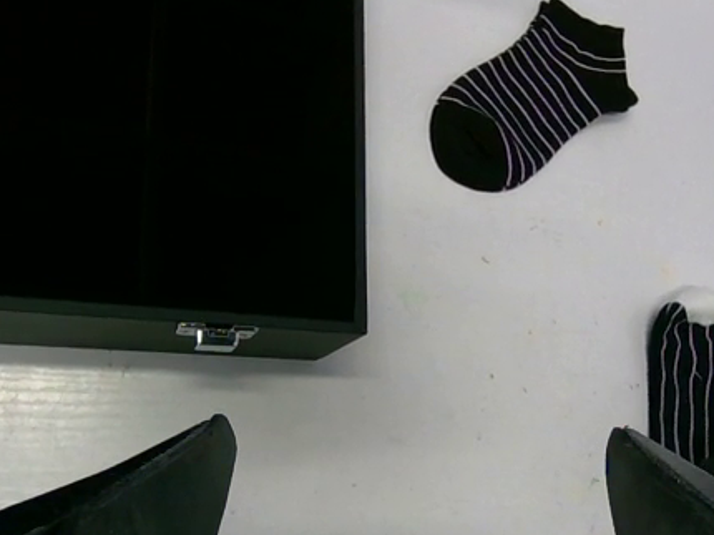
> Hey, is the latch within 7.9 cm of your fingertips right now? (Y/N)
N.
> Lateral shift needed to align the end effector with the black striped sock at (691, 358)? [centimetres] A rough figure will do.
19 cm right.
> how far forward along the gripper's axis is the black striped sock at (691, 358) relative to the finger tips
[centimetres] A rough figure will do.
~23 cm.
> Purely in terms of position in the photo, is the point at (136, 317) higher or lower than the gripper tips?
Higher.
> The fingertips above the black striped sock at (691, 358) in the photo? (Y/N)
N.
